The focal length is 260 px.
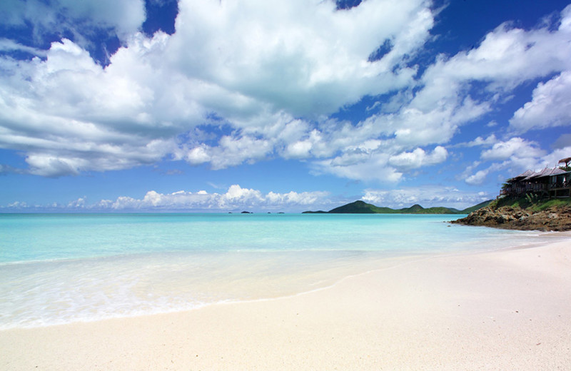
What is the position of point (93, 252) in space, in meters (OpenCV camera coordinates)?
(-10.93, 3.83, 14.70)

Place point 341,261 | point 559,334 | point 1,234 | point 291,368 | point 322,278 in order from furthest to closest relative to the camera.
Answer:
point 1,234 → point 341,261 → point 322,278 → point 559,334 → point 291,368

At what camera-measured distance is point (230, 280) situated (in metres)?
8.27

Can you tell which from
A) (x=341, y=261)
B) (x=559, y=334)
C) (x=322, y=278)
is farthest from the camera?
(x=341, y=261)

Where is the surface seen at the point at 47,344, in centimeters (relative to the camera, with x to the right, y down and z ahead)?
(-394, 263, 428)

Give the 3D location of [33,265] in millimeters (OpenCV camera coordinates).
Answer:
(-10949, 3453, 11227)

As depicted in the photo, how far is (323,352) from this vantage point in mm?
3738

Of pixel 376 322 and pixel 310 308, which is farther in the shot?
pixel 310 308

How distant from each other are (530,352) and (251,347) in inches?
155

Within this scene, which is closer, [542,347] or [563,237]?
[542,347]

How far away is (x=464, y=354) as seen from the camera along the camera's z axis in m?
3.58

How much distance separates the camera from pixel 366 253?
1384cm

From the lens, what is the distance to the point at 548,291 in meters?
6.43

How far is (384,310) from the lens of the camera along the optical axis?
5.33m

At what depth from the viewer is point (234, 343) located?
409 cm

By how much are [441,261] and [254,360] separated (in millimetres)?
9978

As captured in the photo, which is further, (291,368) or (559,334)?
(559,334)

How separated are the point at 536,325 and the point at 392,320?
7.70ft

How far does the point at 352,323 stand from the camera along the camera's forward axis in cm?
472

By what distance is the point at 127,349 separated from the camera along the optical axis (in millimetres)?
3984

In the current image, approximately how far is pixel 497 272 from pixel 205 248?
46.9ft

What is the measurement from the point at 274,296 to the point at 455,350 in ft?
13.2

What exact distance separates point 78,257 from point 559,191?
2419 inches
